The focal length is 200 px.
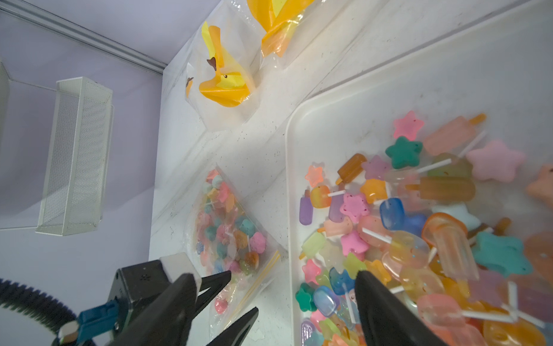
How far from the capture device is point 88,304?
0.532m

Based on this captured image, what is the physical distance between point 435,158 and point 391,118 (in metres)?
0.045

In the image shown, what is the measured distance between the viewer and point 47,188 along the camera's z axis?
1.528 ft

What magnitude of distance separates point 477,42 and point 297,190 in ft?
0.583

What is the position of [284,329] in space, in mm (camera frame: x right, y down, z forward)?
(9, 167, 234)

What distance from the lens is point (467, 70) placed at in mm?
139

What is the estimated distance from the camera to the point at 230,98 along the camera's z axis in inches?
11.65

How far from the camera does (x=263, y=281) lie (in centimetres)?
26.2

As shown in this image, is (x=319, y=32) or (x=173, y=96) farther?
(x=173, y=96)

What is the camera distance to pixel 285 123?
0.842ft

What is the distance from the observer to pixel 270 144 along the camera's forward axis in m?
0.273

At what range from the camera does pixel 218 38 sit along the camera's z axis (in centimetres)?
28.3

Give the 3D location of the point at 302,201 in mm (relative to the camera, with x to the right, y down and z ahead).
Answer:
(28, 29, 222)

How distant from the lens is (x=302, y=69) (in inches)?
9.60

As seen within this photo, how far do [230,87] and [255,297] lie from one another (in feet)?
0.904

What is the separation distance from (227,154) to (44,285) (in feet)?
1.871

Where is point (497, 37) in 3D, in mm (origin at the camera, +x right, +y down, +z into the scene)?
(142, -81, 130)

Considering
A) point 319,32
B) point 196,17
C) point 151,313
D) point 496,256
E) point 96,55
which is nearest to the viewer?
point 151,313

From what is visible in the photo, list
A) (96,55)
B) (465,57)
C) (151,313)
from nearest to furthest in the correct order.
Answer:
(151,313)
(465,57)
(96,55)

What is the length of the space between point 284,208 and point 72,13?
69.3 centimetres

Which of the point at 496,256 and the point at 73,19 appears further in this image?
the point at 73,19

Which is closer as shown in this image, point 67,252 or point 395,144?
point 395,144

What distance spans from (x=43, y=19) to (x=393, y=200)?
81.3cm
